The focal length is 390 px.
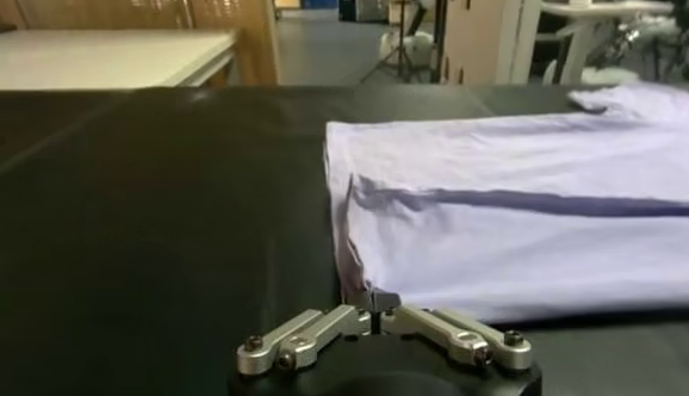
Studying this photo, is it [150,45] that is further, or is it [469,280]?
[150,45]

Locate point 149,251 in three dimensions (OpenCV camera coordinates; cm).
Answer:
(-14.2, 3.9, 28.8)

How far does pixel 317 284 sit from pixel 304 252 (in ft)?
0.111

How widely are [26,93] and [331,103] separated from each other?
476 millimetres

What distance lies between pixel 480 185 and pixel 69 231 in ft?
1.100

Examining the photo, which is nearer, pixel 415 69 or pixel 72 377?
pixel 72 377

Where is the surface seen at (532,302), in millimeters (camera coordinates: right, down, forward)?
(121, 67, 247)

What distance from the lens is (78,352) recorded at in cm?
21.7

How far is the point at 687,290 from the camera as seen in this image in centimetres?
22.8

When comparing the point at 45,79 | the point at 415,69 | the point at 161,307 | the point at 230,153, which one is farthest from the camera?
the point at 415,69

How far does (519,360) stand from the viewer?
144 mm

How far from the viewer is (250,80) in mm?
1128

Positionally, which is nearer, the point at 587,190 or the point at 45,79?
the point at 587,190

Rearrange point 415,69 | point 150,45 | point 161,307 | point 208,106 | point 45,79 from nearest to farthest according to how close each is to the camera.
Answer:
point 161,307 → point 208,106 → point 45,79 → point 150,45 → point 415,69

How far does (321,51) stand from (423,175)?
433.7 centimetres

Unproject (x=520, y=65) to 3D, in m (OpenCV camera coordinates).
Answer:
(0.558, -0.421, 1.227)

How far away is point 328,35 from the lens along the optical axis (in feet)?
16.696

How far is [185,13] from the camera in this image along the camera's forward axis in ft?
4.235

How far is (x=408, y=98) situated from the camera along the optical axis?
0.541 metres

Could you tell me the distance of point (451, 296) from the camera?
25.1 centimetres

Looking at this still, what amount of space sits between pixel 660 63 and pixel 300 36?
12.655ft

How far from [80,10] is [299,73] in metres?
2.538

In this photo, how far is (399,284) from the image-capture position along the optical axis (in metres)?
0.259
